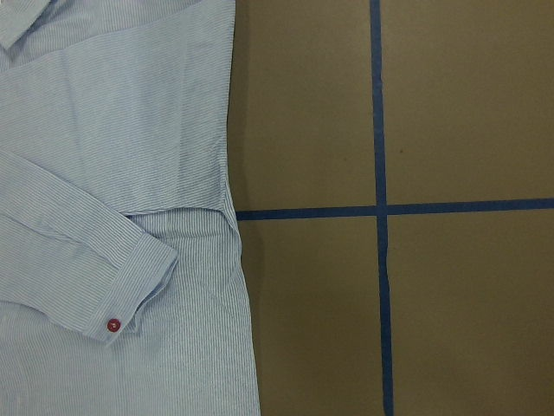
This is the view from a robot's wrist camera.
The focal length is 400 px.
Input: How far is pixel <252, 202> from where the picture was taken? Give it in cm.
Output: ~40.5 centimeters.
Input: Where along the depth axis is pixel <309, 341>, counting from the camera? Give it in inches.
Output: ~15.6 inches.
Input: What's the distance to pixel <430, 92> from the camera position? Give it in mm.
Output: ~387 millimeters.
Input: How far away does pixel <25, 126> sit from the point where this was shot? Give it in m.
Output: ~0.431 meters.
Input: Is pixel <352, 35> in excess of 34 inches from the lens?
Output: Nope.
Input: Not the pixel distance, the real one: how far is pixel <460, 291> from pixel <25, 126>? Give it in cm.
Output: ~48.0 centimeters.
